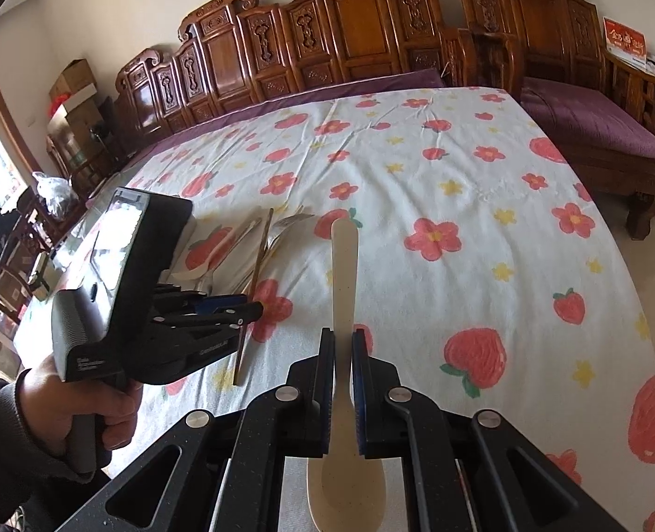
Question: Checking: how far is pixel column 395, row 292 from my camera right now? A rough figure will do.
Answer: 0.24 m.

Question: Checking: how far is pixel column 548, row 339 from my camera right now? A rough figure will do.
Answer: 0.17 m.

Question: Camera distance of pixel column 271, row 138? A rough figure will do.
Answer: 0.54 m.

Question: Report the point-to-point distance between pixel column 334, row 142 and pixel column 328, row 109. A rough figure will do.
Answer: 0.19 m.

